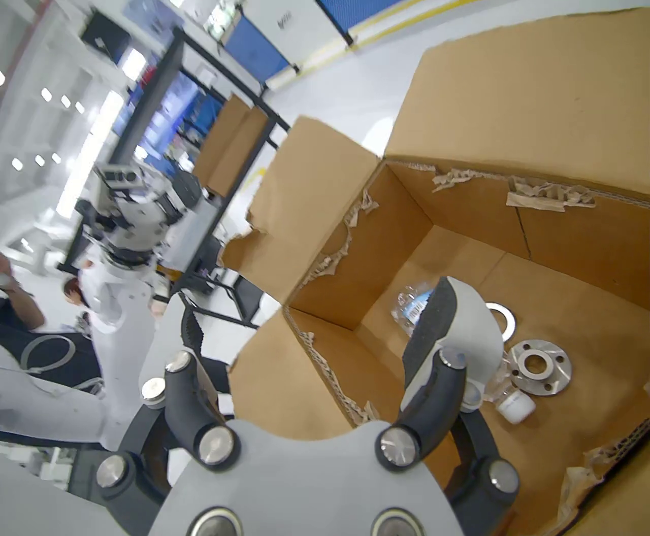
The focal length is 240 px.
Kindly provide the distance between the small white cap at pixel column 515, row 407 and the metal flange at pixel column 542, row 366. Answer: 5.3 cm
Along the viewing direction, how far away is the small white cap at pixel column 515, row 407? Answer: 23.1 cm
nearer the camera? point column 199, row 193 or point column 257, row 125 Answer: point column 199, row 193
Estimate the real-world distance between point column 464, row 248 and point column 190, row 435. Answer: 38.0 cm
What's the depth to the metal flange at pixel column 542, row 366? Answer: 24.1 cm
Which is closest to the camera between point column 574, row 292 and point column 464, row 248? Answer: point column 574, row 292
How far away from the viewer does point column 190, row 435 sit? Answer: 6.1 cm
